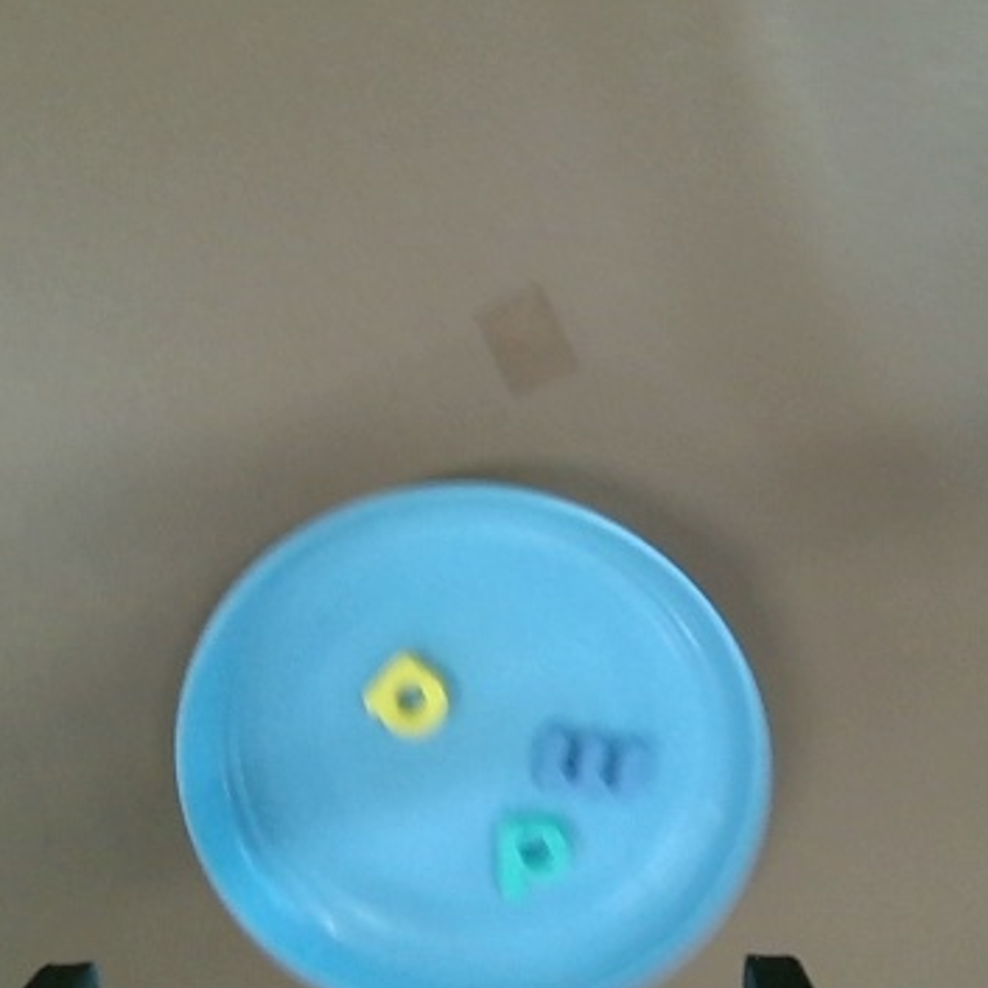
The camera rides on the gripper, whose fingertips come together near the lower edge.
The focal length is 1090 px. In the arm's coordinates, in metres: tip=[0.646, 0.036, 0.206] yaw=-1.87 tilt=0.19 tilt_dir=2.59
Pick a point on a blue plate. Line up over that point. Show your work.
Blue plate: pixel (471, 726)
Where the gripper would land: (492, 589)
Error right in the picture ≈ -0.008 m
Error up in the picture ≈ -0.051 m
Picture right, in the arm's axes = (cos(yaw), sin(yaw)) = (cos(-1.87), sin(-1.87)) = (-0.295, -0.956)
Picture up, in the arm's axes = (-sin(yaw), cos(yaw)) = (0.956, -0.295)
Move = error right × picture right + error up × picture up = -0.008 × (-0.295, -0.956) + (-0.051) × (0.956, -0.295) = (-0.046, 0.023) m
Target = tip + move = (0.646, 0.036) + (-0.046, 0.023) = (0.600, 0.059) m
Distance to move = √((-0.046)² + 0.023²) = 0.051 m
Already lined up (within 0.02 m)? 0.051 ≥ 0.02, so no
